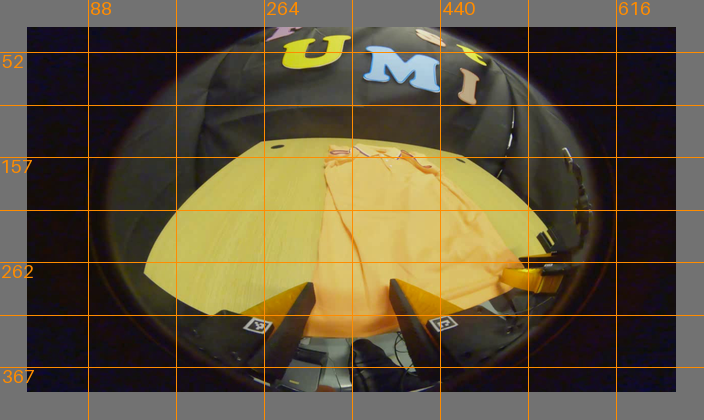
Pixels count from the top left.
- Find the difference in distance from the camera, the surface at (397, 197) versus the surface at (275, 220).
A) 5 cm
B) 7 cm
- B)
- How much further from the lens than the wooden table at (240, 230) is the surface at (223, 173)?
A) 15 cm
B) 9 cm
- A)
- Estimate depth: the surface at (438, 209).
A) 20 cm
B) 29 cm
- B)
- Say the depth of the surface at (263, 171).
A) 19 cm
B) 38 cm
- B)
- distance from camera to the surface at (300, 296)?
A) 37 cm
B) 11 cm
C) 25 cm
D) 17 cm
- B)
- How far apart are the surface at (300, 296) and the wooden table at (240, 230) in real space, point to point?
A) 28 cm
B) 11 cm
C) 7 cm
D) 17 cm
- D)
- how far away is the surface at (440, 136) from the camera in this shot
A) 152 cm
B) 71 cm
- B)
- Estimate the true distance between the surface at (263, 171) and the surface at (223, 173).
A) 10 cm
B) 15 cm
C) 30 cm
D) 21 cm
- B)
